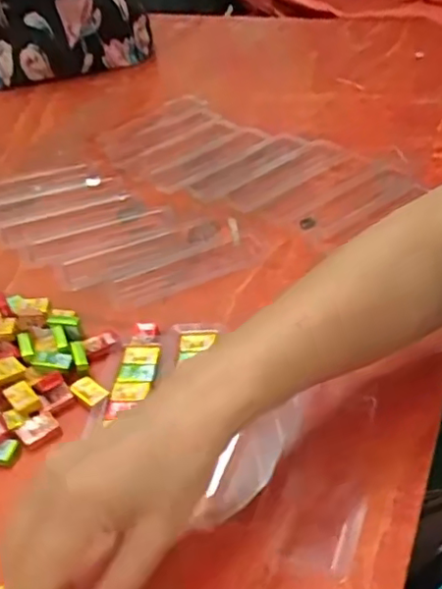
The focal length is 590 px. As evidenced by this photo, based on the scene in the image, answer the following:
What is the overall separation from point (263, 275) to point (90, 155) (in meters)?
0.274

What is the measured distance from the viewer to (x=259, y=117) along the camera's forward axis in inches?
26.98

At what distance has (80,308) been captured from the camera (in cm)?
47.9

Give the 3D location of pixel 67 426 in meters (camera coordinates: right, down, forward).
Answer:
(-0.104, 0.091, 0.392)

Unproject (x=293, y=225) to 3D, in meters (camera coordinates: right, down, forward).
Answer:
(0.062, -0.052, 0.537)

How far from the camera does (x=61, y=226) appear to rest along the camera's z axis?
22.58 inches

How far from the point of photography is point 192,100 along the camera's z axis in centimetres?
74.7

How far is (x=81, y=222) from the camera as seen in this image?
0.576m

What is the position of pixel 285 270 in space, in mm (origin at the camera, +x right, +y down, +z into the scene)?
(53, -14, 501)

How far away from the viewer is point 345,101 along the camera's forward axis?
70.4cm

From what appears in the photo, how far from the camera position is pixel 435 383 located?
386 mm

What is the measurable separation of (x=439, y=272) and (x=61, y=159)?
1.471 ft

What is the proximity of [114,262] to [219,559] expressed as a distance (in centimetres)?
28.7

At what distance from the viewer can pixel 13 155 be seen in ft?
2.203

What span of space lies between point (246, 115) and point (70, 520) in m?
0.542

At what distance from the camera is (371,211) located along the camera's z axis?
53.4 cm
